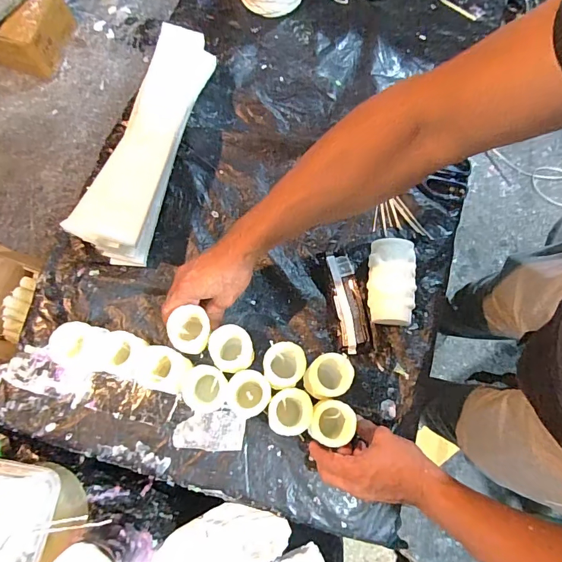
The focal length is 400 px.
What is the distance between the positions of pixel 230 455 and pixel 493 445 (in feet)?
1.233

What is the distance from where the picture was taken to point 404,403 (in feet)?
1.903

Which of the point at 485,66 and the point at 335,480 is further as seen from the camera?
the point at 335,480

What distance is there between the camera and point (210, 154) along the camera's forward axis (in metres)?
0.681

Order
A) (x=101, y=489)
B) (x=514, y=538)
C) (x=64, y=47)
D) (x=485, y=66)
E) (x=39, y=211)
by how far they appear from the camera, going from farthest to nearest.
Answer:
(x=64, y=47), (x=39, y=211), (x=101, y=489), (x=514, y=538), (x=485, y=66)

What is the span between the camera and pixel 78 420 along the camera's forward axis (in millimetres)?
566

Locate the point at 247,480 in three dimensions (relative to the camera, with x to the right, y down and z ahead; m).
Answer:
(-0.047, 0.277, 0.551)

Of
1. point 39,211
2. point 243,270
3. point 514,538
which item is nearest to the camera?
point 514,538

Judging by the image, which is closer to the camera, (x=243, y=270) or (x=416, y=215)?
(x=243, y=270)

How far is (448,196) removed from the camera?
0.657 m

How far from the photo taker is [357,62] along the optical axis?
0.725 m

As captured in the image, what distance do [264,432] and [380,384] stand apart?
7.20 inches

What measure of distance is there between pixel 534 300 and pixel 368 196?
335mm

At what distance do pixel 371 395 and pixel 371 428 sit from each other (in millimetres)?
66

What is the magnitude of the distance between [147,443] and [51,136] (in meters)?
1.516

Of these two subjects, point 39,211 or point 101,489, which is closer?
point 101,489

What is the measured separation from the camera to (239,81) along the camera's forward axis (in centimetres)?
70.8

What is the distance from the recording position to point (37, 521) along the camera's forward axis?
454 millimetres

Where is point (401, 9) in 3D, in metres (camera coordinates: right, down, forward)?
(0.230, -0.515, 0.753)

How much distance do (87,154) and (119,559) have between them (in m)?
1.528

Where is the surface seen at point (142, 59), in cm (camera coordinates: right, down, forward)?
(-59.6, -95.7, 171.1)

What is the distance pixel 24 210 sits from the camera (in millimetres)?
1514

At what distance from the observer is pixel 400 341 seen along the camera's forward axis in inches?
23.60
